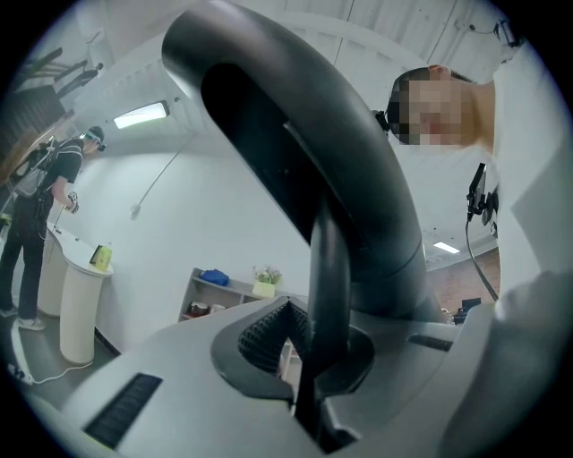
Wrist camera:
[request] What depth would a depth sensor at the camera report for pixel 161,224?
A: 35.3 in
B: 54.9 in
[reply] A
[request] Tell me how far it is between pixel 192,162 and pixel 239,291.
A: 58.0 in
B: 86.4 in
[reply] A
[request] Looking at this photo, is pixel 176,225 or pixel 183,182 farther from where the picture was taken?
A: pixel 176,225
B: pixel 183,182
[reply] B
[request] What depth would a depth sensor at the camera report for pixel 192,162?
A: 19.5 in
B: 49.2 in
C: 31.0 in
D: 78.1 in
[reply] B
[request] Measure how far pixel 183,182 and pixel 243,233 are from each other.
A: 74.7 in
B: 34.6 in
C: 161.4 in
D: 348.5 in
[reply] B
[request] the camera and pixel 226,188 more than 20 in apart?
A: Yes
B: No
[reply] A
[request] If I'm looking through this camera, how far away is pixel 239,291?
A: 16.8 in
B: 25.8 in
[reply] B
